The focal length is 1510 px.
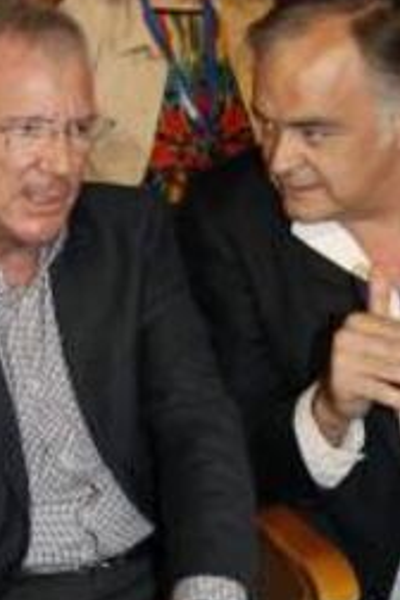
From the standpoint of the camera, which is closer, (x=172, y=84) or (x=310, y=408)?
(x=310, y=408)

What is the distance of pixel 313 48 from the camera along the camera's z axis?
1.89m

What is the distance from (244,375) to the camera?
203cm

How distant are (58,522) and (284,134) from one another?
1.83 feet

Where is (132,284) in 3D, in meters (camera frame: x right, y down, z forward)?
(-0.08, -0.02, 1.89)

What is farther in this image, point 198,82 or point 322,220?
point 198,82

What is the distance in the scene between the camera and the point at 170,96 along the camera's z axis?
318 centimetres

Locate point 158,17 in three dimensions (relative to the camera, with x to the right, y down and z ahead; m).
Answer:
(-0.09, -0.59, 3.20)

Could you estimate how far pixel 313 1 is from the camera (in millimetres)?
1926

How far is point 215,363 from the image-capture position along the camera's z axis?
1.97 meters

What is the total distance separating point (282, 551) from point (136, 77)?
157cm

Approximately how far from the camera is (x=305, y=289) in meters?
1.99

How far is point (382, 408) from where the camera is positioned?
190cm

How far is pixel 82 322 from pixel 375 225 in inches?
17.0

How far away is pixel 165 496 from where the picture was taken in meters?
1.82

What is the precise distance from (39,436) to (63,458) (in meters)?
0.04

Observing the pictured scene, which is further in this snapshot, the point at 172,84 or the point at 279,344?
the point at 172,84

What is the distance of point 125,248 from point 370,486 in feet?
1.42

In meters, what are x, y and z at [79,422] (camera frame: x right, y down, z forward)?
(-0.15, 0.15, 1.85)

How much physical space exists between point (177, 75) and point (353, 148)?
4.39 ft

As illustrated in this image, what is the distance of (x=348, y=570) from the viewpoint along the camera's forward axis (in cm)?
173
